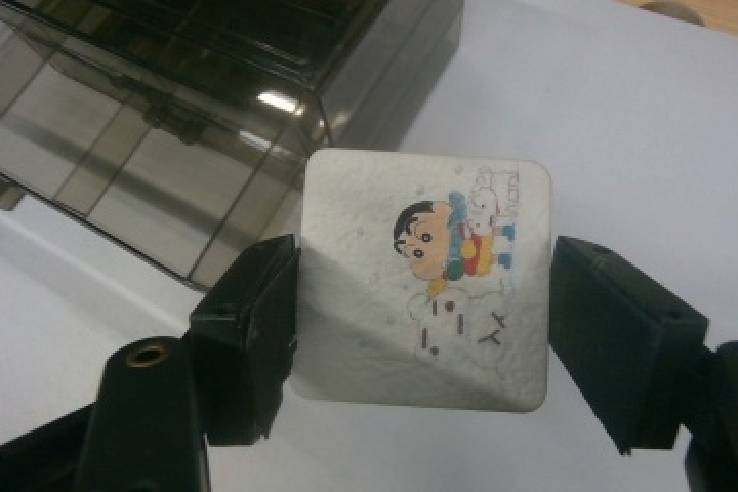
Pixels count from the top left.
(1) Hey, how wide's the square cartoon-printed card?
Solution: 0.048 meters
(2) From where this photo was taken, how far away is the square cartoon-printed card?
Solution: 0.087 meters
